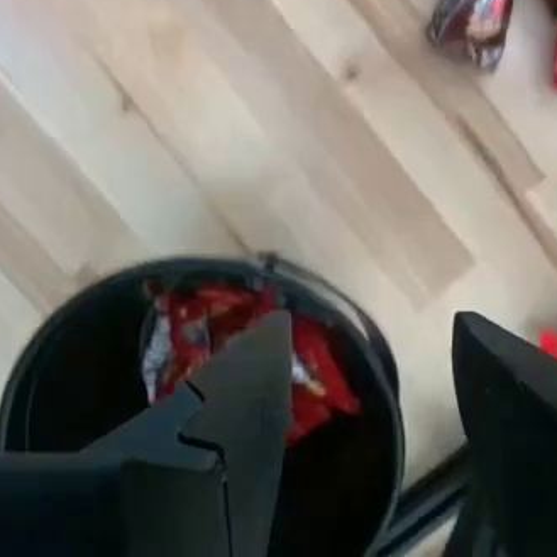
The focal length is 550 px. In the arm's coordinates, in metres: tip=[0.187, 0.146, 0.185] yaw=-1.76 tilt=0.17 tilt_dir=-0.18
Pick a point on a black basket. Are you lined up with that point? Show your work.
Black basket: pixel (49, 390)
Going straight down, the gripper lands at: (354, 214)
Offset right in the picture ≈ -0.119 m
Offset up in the picture ≈ -0.054 m
Picture right, in the arm's axes = (cos(yaw), sin(yaw)) = (cos(-1.76), sin(-1.76)) = (-0.188, -0.982)
Picture up, in the arm's axes = (-sin(yaw), cos(yaw)) = (0.982, -0.188)
Move = offset right × picture right + offset up × picture up = -0.119 × (-0.188, -0.982) + (-0.054) × (0.982, -0.188) = (-0.031, 0.127) m
Goal = tip + move = (0.187, 0.146) + (-0.031, 0.127) = (0.156, 0.273) m
Distance to move = √((-0.031)² + 0.127²) = 0.131 m
Lined up (within 0.02 m)? 0.131 ≥ 0.02, so no
